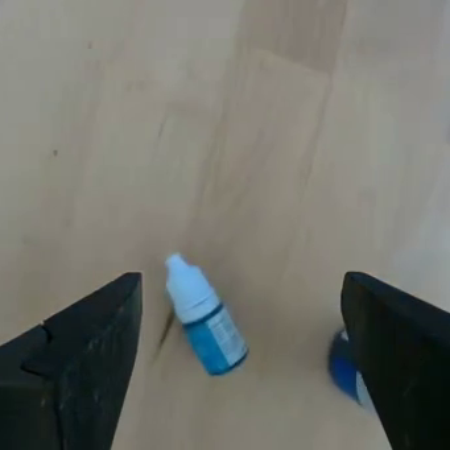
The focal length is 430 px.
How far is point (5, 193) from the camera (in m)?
0.164
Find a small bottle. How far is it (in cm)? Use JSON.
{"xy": [215, 338], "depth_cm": 16.1}
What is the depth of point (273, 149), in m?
0.186
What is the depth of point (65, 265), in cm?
16.7
